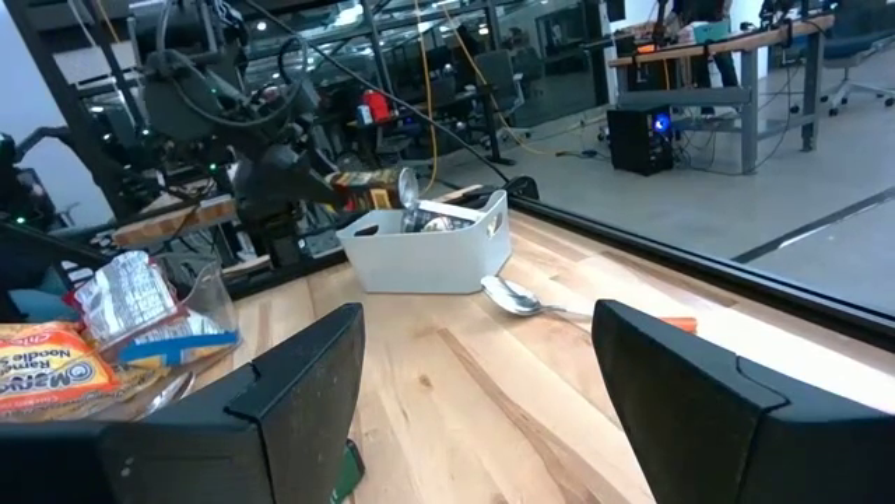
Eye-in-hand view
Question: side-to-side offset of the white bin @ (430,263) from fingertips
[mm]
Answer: 29 to the left

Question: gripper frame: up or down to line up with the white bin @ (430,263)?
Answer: down

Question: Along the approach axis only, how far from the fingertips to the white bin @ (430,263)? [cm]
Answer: 38.0

